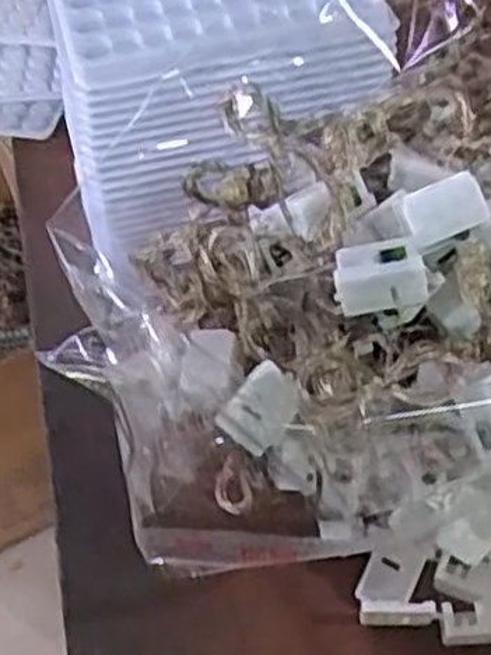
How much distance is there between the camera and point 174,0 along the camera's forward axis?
364 millimetres

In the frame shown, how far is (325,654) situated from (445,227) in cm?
16.6

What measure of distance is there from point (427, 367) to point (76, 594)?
165 millimetres

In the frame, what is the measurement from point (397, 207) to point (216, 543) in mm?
119

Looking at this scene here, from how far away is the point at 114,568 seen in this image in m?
0.360

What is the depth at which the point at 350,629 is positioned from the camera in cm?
33.6

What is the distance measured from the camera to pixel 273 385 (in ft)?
0.966

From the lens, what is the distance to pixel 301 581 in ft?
1.147

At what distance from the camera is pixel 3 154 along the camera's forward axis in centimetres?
118.2

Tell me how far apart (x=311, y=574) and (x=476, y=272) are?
0.465 feet

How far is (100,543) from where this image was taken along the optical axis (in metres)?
0.368

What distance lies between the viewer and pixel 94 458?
0.391 metres

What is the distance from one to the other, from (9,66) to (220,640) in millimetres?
364

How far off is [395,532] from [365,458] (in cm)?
5.1

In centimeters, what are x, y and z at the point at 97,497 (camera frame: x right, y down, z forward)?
(-6.1, 7.1, 38.1)

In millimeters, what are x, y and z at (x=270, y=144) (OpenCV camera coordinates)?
(9, -64, 318)

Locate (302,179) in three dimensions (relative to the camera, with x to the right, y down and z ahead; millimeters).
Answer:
(20, -51, 315)

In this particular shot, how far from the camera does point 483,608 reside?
32.2cm
